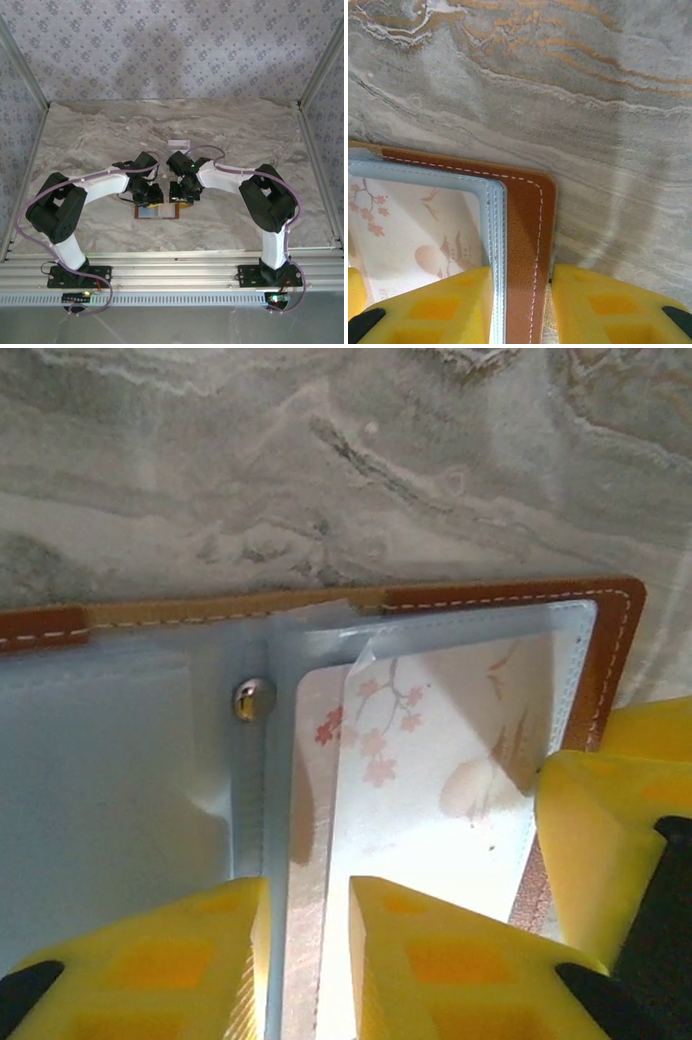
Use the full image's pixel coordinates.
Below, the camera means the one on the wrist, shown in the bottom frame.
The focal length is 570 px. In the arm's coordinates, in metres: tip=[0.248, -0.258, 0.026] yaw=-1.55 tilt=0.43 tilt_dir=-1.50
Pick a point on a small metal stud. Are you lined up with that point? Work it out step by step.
Small metal stud: pixel (252, 698)
Going straight down, the gripper lands at: (301, 895)
Gap right in the image ~ -0.005 m
Gap up in the image ~ 0.037 m
Image right, in the arm's axes = (cos(yaw), sin(yaw)) = (cos(-1.55), sin(-1.55)) = (0.021, -1.000)
Image up, in the arm's axes = (-sin(yaw), cos(yaw)) = (1.000, 0.021)
Move = gap right * image right + gap up * image up = -0.005 * (0.021, -1.000) + 0.037 * (1.000, 0.021) = (0.037, 0.006) m
Goal = tip + move = (0.248, -0.258) + (0.037, 0.006) = (0.285, -0.252) m
Distance to move = sqrt(0.037**2 + 0.006**2) = 0.037 m
Lined up (within 0.02 m)? 0.037 >= 0.02, so no
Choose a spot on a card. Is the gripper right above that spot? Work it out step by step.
Card: pixel (439, 723)
Going straight down, the gripper lands at: (301, 895)
Gap right in the image ~ 0.026 m
Gap up in the image ~ 0.027 m
Image right, in the arm's axes = (cos(yaw), sin(yaw)) = (cos(-1.55), sin(-1.55)) = (0.021, -1.000)
Image up, in the arm's axes = (-sin(yaw), cos(yaw)) = (1.000, 0.021)
Move = gap right * image right + gap up * image up = 0.026 * (0.021, -1.000) + 0.027 * (1.000, 0.021) = (0.028, -0.025) m
Goal = tip + move = (0.248, -0.258) + (0.028, -0.025) = (0.276, -0.283) m
Distance to move = sqrt(0.028**2 + (-0.025)**2) = 0.038 m
Lined up (within 0.02 m)? 0.038 >= 0.02, so no
